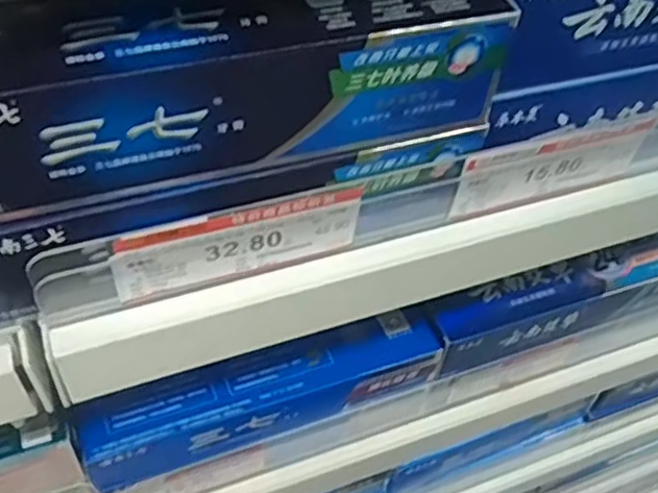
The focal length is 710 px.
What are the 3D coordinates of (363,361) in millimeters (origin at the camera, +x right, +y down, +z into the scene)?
(22, 73, 452)

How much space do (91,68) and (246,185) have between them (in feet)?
0.236

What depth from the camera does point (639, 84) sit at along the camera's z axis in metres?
0.327

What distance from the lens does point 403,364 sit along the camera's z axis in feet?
1.495

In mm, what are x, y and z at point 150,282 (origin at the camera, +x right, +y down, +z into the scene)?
(-71, 15, 282)

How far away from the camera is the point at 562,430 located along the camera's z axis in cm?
72.1

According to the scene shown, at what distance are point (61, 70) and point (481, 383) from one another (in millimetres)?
382

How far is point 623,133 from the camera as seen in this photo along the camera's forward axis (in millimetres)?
326

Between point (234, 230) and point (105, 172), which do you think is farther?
point (234, 230)

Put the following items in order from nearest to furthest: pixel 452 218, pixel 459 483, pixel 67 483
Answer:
pixel 452 218 → pixel 67 483 → pixel 459 483

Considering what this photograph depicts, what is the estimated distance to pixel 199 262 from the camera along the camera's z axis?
0.928 ft

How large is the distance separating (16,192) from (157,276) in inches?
2.58

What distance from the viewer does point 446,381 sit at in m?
0.492

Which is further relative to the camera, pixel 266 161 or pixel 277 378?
pixel 277 378

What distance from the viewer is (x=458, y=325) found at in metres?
0.460

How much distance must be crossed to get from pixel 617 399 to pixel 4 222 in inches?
26.50

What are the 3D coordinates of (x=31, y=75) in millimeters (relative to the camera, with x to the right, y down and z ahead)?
(-89, -51, 212)

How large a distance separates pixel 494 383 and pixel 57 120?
0.388m

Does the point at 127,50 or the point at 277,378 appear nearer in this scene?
the point at 127,50

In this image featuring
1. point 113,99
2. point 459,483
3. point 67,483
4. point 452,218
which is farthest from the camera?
point 459,483

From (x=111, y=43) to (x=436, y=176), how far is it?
0.145 meters

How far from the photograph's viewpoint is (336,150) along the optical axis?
0.273 meters

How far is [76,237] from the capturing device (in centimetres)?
25.2
